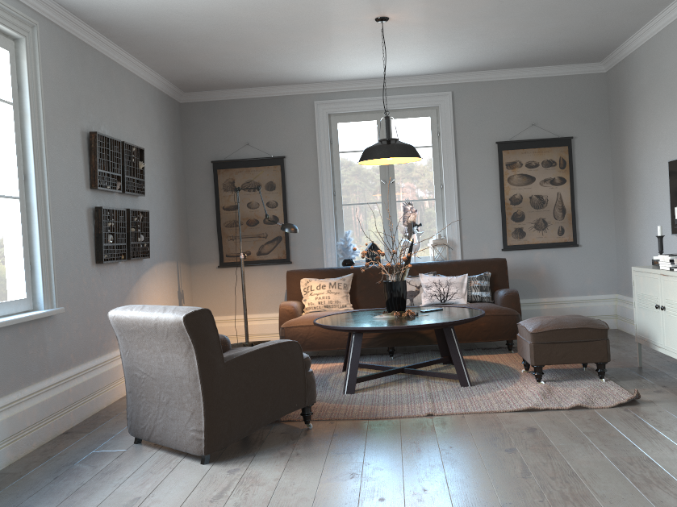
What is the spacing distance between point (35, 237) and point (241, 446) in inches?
71.2

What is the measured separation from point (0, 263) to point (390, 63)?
18963 mm

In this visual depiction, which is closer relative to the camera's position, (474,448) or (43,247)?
(474,448)

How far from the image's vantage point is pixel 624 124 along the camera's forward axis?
6851 millimetres

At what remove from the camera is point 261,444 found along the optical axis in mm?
3927

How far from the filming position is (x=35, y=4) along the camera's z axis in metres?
4.50

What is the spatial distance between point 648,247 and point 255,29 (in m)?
3.93

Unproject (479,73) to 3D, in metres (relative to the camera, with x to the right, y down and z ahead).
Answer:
(1.46, -1.86, 7.35)

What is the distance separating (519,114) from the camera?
24.2 feet

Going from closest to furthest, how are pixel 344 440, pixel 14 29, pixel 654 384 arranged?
1. pixel 344 440
2. pixel 14 29
3. pixel 654 384

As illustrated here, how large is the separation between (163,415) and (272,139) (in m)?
4.28

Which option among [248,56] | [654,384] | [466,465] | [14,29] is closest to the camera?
[466,465]

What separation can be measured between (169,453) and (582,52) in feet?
17.4

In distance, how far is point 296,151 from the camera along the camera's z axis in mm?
7567

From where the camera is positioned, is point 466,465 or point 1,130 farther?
point 1,130

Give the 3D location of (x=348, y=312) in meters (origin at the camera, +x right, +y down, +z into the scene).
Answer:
(0.08, 0.49, 5.94)

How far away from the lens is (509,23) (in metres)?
5.70

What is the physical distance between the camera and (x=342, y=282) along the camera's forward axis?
6.79 m

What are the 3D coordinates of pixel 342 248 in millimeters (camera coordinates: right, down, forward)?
(43, -51, 7500)

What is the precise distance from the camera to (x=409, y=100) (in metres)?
7.45

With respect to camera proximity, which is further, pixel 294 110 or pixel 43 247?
pixel 294 110

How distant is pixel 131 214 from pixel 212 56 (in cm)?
154

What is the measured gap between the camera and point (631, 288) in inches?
273
